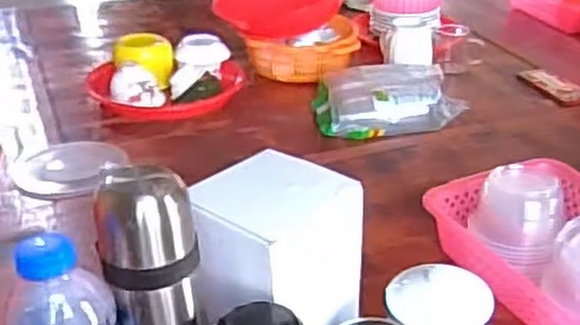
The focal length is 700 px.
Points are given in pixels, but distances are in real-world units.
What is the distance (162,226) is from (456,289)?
10.08 inches

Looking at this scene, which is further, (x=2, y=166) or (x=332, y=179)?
(x=2, y=166)

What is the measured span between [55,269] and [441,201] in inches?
18.40

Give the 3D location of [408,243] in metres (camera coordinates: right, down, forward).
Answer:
(0.140, 0.096, 0.807)

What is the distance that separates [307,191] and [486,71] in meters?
0.794

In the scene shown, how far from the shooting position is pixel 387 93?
1083 mm

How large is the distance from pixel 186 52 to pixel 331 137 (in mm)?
321

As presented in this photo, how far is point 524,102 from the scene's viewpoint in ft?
3.875

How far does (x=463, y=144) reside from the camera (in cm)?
104.1

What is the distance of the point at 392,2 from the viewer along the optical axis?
1.470 m

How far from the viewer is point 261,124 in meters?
1.145

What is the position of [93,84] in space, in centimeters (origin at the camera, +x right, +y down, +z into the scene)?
(-31.7, -12.8, 126.5)

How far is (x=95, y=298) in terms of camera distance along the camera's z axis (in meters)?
0.478

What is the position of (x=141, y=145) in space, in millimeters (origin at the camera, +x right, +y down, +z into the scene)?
(-213, -24, 1113)

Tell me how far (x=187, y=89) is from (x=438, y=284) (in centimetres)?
72.5

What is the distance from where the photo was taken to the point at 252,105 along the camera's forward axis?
1.241m

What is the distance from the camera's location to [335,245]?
0.580 metres

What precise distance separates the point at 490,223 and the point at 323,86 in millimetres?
522

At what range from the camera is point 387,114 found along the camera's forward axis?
1079mm
